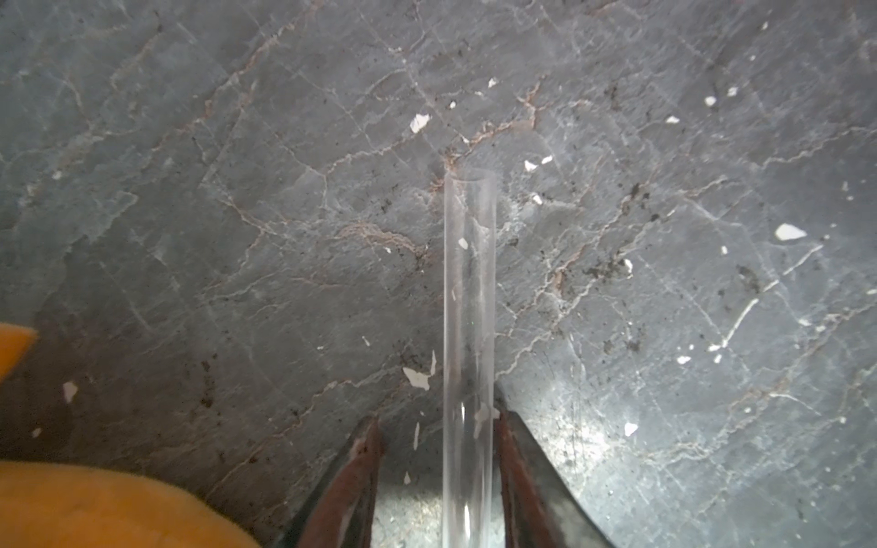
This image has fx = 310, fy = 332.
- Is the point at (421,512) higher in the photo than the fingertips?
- No
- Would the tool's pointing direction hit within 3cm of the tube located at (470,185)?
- No
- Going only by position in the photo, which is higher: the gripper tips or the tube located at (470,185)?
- The tube located at (470,185)
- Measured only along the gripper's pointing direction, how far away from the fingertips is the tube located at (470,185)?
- 1.4in
